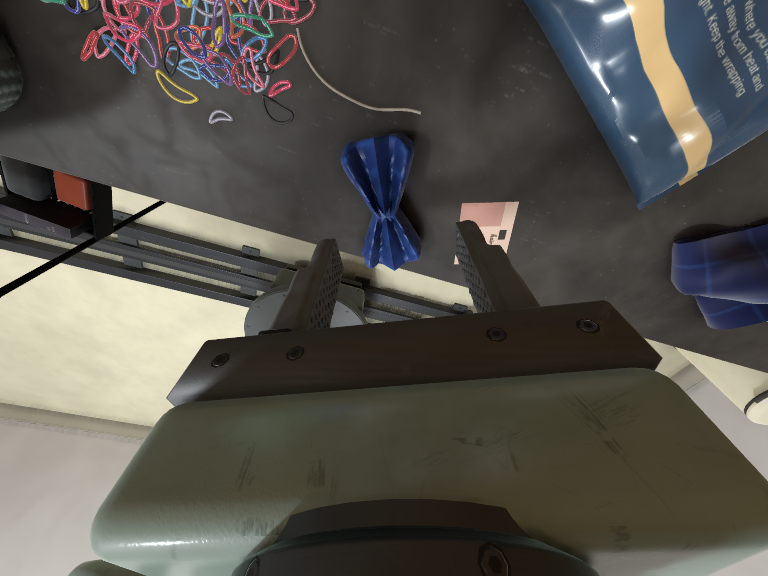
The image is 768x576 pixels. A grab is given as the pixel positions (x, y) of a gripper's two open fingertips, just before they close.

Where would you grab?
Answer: [[356, 208], [418, 200]]

